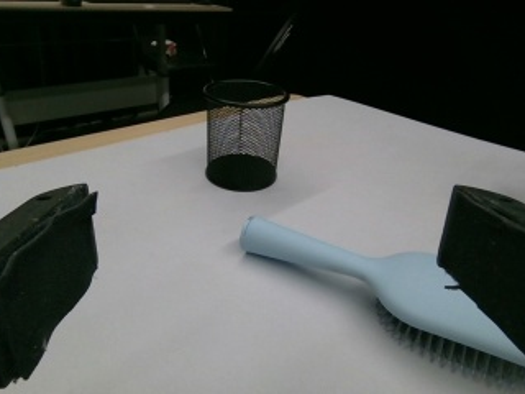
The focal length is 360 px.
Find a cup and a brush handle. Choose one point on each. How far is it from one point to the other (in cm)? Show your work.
Cup: at (248, 130), depth ≈ 35.2 cm
Brush handle: at (269, 240), depth ≈ 28.0 cm
Offset across the image ≈ 10.1 cm
Depth offset = 35.2 - 28.0 = 7.2 cm
Total distance = sqrt(offset across the image^2 + depth offset^2) = sqrt(10.1^2 + 7.2^2) = 12.4 cm
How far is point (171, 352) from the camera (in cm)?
21.9
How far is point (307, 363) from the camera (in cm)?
21.9
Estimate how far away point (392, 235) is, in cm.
33.9
